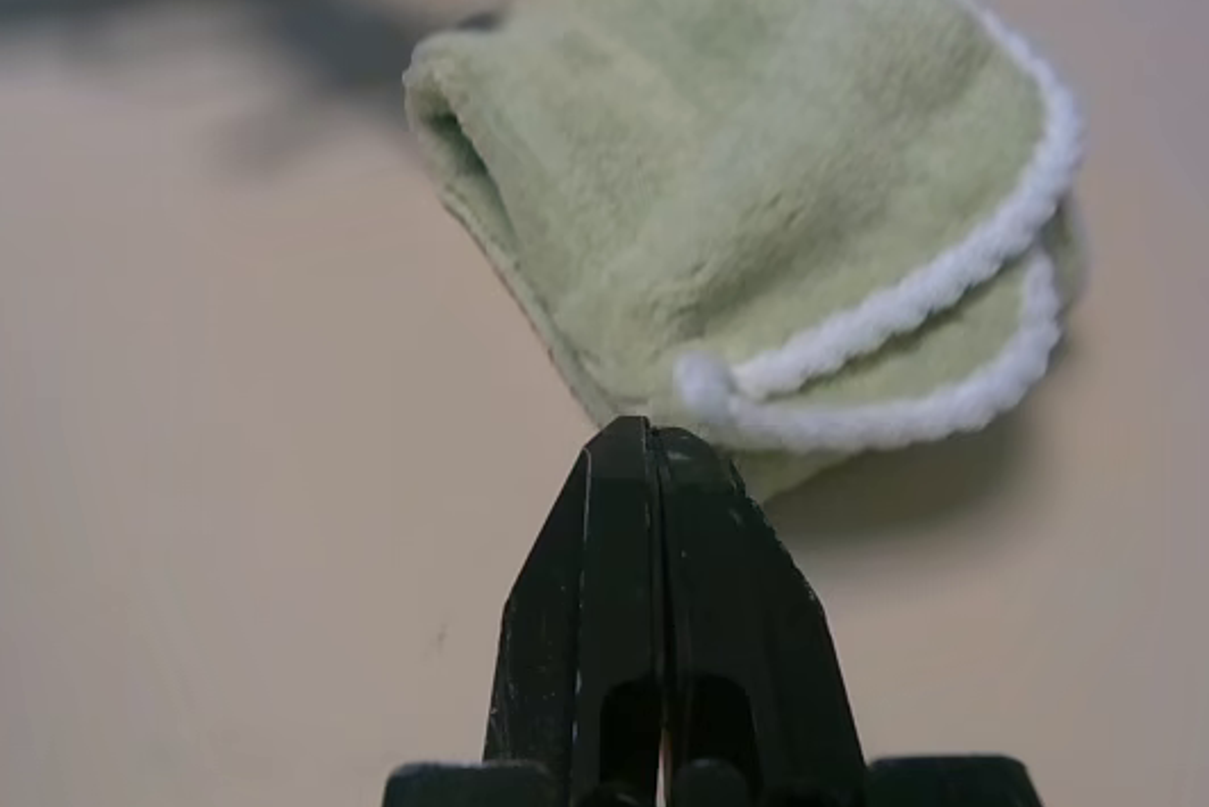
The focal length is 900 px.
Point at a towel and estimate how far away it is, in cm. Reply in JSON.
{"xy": [746, 203], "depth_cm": 18.7}
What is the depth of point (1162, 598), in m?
0.188
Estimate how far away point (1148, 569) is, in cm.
19.2
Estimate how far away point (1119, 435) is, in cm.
21.3
